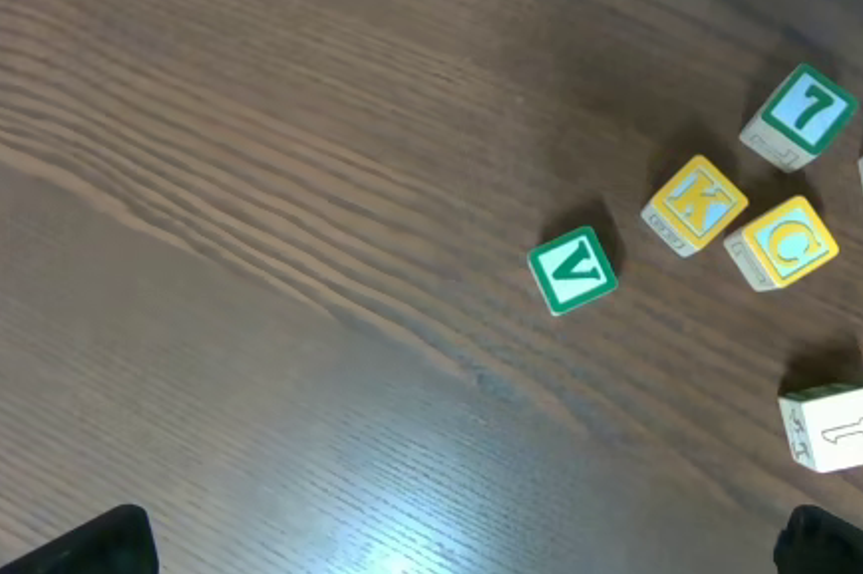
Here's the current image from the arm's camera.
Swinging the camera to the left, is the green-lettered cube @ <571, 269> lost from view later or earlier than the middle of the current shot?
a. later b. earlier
b
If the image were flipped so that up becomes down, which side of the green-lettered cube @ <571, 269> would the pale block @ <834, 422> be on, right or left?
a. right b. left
a
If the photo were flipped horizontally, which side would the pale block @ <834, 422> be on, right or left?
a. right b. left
b
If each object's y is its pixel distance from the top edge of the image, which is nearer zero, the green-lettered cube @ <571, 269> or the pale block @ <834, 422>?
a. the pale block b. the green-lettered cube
b
